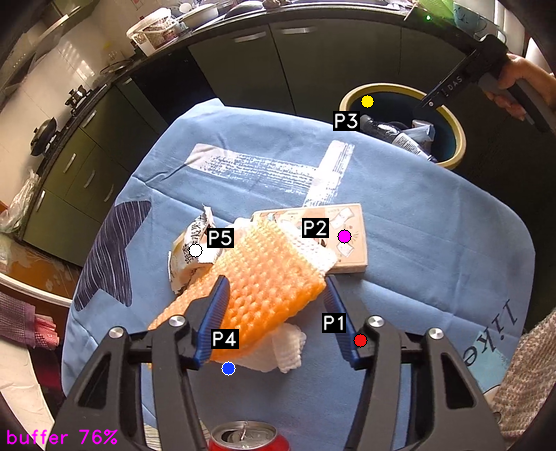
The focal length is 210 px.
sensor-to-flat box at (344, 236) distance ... 16.6 cm
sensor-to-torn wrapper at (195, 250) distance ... 15.6 cm
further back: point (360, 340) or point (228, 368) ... point (228, 368)
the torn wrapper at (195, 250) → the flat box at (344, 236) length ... 11.8 cm
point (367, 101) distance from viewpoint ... 33.6 cm
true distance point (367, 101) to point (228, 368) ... 46.9 cm
